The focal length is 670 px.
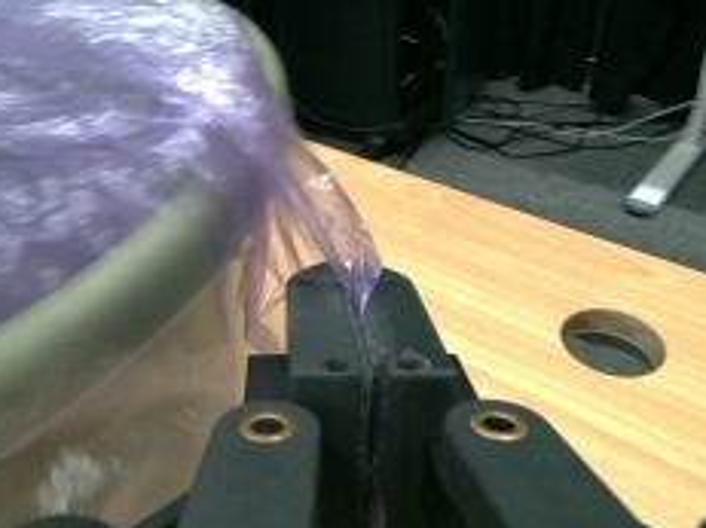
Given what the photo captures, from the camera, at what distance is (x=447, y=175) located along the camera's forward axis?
176.2 centimetres

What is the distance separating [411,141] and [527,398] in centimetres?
155.5

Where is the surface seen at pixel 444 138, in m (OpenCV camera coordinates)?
(0.253, -0.354, 1.915)

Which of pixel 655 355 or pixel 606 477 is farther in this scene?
pixel 655 355

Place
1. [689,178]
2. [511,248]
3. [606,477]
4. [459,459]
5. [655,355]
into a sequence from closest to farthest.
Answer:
[459,459]
[606,477]
[655,355]
[511,248]
[689,178]

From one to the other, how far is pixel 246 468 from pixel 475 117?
1994 millimetres

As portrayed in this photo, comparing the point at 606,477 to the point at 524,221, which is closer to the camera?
the point at 606,477

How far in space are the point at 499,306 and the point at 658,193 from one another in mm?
1404

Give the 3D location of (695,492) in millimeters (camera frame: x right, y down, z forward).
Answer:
(138, 93, 283)

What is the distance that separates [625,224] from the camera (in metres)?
1.577

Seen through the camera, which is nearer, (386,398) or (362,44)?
(386,398)

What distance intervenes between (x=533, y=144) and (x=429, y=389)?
6.209ft

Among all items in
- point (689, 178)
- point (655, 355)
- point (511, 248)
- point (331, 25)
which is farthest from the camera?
point (689, 178)

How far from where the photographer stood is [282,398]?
3.17 inches

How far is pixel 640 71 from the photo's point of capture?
1.974 m

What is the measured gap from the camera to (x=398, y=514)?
0.258 ft

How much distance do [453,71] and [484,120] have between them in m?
0.360

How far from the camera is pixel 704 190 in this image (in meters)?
1.687

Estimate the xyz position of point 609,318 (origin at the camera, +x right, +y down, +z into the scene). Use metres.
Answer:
(0.137, 0.030, 0.372)

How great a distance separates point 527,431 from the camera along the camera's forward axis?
7.1 cm

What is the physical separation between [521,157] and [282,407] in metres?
1.839

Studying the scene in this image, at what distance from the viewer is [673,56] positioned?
1915 millimetres

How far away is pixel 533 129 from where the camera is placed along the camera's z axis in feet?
6.326
